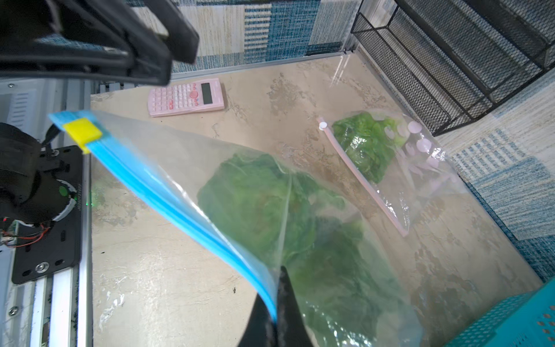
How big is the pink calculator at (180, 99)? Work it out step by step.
Real size ≈ 16.1 cm
Opposite edges: (147, 104), (223, 93)
Size in the image = √((223 - 147)² + (104 - 93)²) = 77 px
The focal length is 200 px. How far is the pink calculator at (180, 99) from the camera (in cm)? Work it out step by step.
Depth = focal length · real size / size in the image = 200 · 16.1 / 77 = 41.8 cm
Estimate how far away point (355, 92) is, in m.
0.536
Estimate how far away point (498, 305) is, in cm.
32.1
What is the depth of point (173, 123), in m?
0.411
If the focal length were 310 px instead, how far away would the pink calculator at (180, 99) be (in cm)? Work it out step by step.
Depth = focal length · real size / size in the image = 310 · 16.1 / 77 = 64.8 cm
